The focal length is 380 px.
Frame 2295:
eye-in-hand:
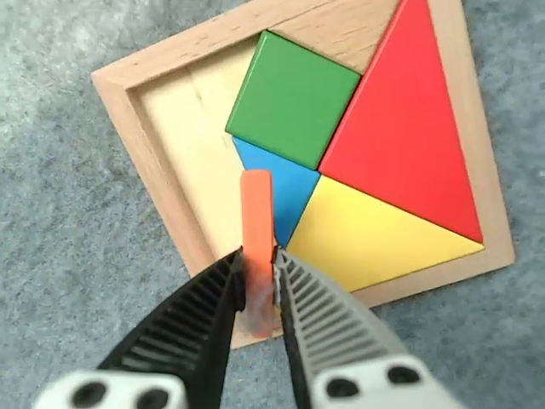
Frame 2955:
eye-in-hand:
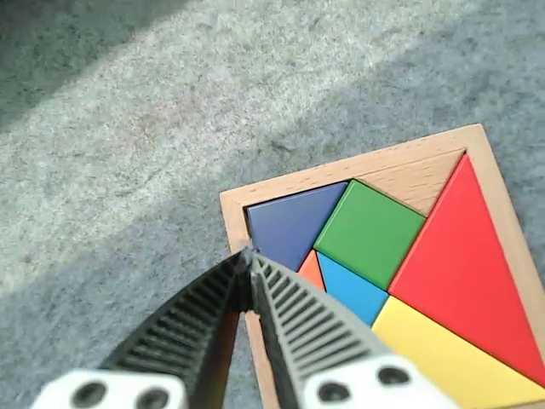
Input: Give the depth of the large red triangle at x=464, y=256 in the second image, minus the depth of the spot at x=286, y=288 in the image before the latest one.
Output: 1.9 inches
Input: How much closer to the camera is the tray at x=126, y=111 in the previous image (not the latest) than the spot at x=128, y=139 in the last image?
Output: 2.7 inches
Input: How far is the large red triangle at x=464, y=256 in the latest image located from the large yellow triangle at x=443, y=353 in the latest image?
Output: around 1.5 inches
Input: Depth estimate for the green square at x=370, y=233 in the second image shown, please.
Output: around 6.4 inches
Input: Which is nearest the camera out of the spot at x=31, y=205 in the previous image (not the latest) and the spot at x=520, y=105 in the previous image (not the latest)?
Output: the spot at x=520, y=105 in the previous image (not the latest)
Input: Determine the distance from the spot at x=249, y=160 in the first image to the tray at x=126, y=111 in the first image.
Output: around 1.8 inches
